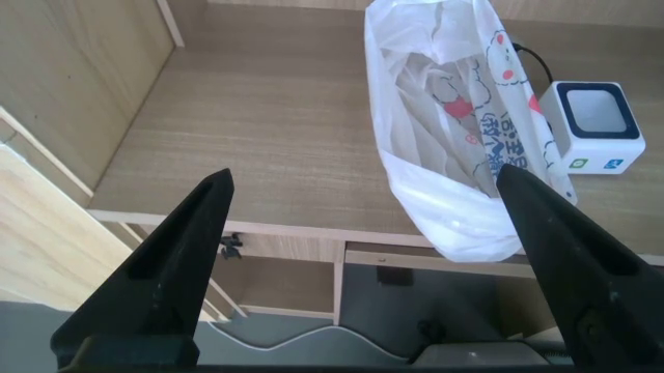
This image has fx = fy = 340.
(1) Tell me the distance between the scanner @ x=591, y=131 and the surface at x=163, y=165. Use inches. Tell me briefly.
Solution: About 21.7 inches apart.
(2) Find the distance between the bag @ x=455, y=145 and the surface at x=628, y=314. Use inches. Tell me briefly.
Solution: I get 15.6 inches.
(3) Give the depth of the surface at x=280, y=152 relative to the camera. Use inches. Tell me briefly.
Solution: It's about 18.2 inches away.
